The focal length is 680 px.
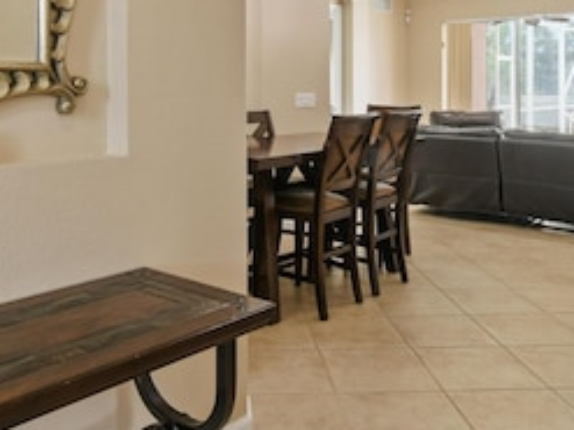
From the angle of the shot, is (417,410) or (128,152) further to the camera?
(417,410)

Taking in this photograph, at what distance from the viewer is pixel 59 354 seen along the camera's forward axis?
1.26 metres

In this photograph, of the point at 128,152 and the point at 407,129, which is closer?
the point at 128,152

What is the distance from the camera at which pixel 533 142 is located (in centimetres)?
558

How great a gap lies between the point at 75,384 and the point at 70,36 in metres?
0.86

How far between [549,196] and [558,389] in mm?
3007

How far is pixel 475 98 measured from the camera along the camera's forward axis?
10.8 m

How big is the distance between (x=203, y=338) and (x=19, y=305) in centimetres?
45

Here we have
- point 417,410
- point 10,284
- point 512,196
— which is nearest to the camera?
point 10,284

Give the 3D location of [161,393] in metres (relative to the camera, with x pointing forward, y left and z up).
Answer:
(1.97, 0.36, -0.48)

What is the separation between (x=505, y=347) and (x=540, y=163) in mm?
2687

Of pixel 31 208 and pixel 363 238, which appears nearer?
pixel 31 208

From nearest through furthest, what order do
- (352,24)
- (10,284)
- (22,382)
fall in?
(22,382) < (10,284) < (352,24)

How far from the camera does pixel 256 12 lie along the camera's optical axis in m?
5.70

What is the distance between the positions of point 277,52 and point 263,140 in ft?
6.44

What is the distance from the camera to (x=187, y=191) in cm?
196

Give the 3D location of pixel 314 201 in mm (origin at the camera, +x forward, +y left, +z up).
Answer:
(3515, -129, 86)

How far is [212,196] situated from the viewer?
2.04 meters

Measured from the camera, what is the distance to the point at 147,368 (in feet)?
4.28

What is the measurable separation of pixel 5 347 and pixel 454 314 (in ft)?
9.06

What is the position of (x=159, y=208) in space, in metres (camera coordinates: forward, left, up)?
(1.89, 0.36, 0.02)

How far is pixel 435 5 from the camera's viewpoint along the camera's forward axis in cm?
1013

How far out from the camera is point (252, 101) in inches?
224
